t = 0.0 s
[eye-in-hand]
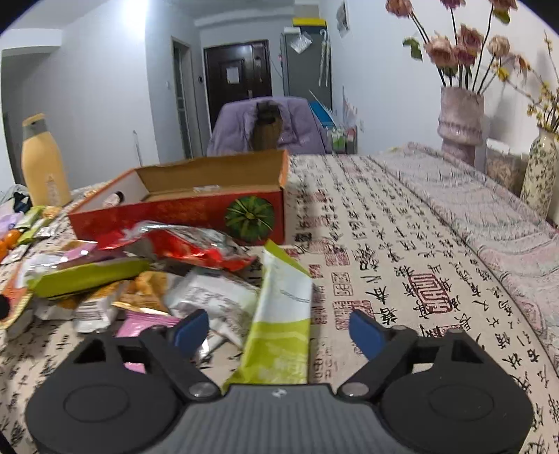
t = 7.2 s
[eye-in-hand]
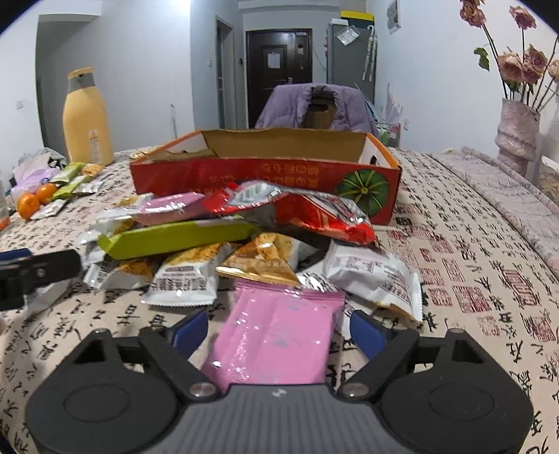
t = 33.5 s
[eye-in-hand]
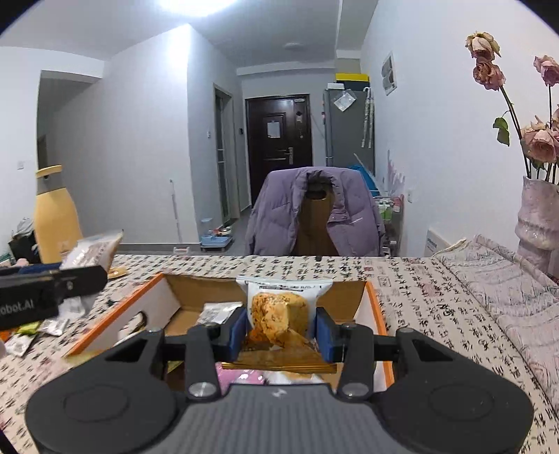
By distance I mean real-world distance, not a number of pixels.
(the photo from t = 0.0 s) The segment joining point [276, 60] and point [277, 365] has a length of 492.1 cm.
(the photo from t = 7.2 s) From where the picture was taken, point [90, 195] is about 39.7 cm away.
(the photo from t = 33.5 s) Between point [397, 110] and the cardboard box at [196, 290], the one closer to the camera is the cardboard box at [196, 290].
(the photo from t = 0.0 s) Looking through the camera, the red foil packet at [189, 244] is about 21.4 cm away.
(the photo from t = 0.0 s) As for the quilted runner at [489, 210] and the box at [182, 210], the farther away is the quilted runner.
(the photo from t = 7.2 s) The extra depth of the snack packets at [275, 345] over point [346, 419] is 8.9 cm.
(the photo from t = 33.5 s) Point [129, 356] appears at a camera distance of 7.3 cm.
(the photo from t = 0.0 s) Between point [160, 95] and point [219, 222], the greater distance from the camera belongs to point [160, 95].
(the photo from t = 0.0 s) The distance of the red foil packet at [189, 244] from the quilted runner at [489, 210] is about 47.4 cm.
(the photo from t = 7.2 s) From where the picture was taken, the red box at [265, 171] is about 26.2 cm away.
